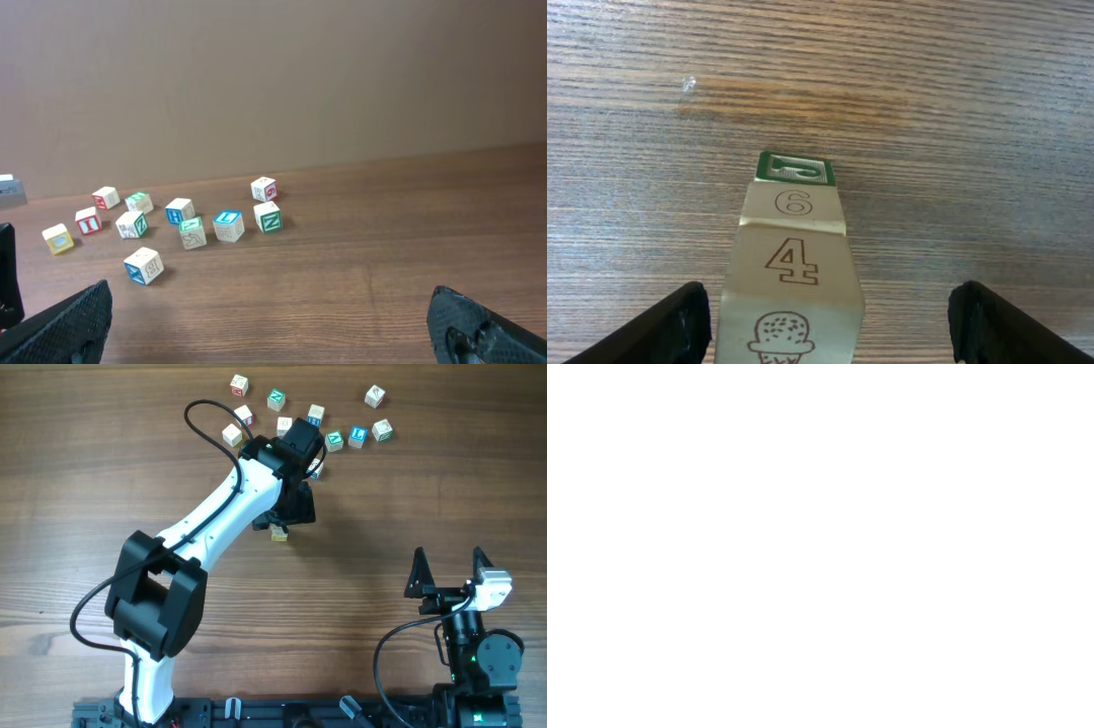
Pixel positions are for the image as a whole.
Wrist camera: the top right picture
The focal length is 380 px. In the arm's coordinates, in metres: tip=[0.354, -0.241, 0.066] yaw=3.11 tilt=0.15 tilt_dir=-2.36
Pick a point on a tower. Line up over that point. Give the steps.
Tower: at (795, 261)
Going straight down, the gripper lands at: (833, 301)
Gap right in the image ≈ -0.009 m
Gap up in the image ≈ 0.012 m
Image right, in the arm's axes = (cos(yaw), sin(yaw)) = (cos(3.11), sin(3.11)) = (-1.000, 0.032)
Image up, in the arm's axes = (-sin(yaw), cos(yaw)) = (-0.032, -1.000)
Move = gap right × image right + gap up × image up = -0.009 × (-1.000, 0.032) + 0.012 × (-0.032, -1.000) = (0.009, -0.012) m
Goal = tip + move = (0.354, -0.241) + (0.009, -0.012) = (0.363, -0.253) m
Length of the move = √(0.009² + (-0.012)²) = 0.015 m
Lined up before moving (within 0.02 m)? 0.015 < 0.02, so yes
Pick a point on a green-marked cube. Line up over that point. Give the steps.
Green-marked cube: at (795, 168)
Going straight down, the gripper lands at: (833, 301)
Gap right in the image ≈ -0.009 m
Gap up in the image ≈ 0.014 m
Image right, in the arm's axes = (cos(yaw), sin(yaw)) = (cos(3.11), sin(3.11)) = (-1.000, 0.032)
Image up, in the arm's axes = (-sin(yaw), cos(yaw)) = (-0.032, -1.000)
Move = gap right × image right + gap up × image up = -0.009 × (-1.000, 0.032) + 0.014 × (-0.032, -1.000) = (0.009, -0.014) m
Goal = tip + move = (0.354, -0.241) + (0.009, -0.014) = (0.363, -0.255) m
Length of the move = √(0.009² + (-0.014)²) = 0.017 m
Lined up before moving (within 0.02 m)? 0.017 < 0.02, so yes
